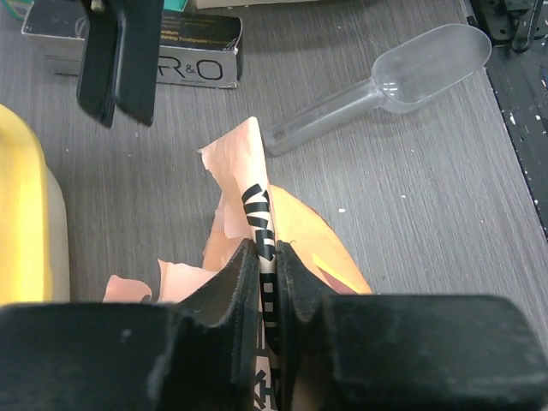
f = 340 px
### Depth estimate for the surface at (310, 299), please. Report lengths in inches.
I'd estimate 3.3 in.

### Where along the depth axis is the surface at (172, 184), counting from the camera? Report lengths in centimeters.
It's 30.8 cm away.

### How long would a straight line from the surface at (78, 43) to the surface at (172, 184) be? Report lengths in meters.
About 0.146 m.

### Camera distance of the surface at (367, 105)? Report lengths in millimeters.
Somewhere near 307 mm.

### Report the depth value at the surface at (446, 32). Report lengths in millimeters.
It's roughly 310 mm from the lens.

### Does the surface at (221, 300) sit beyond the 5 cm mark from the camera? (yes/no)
Yes

